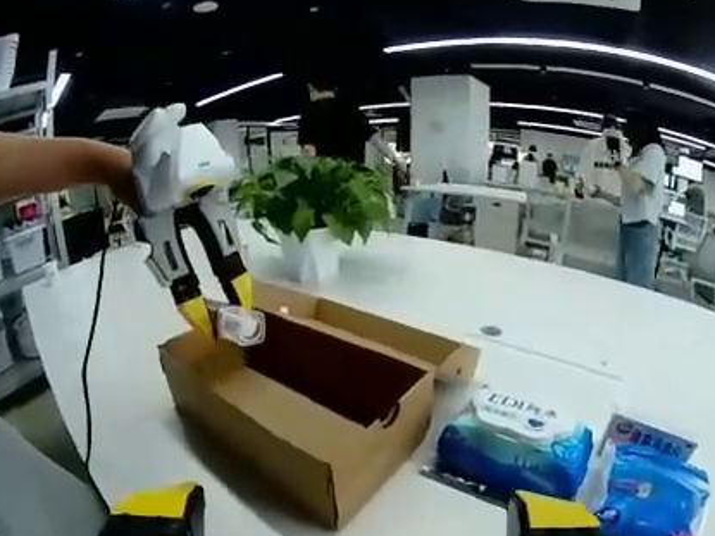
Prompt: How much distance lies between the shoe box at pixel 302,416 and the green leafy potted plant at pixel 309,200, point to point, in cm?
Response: 49.8 centimetres

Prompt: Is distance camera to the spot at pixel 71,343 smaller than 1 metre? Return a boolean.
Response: true

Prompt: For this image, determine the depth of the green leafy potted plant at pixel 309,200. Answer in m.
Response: 0.781 metres

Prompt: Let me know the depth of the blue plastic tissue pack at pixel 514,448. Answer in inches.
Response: 10.8 inches

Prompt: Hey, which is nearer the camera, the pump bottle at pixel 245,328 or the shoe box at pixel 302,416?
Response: the pump bottle

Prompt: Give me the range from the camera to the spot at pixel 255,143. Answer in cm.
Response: 609.0 centimetres

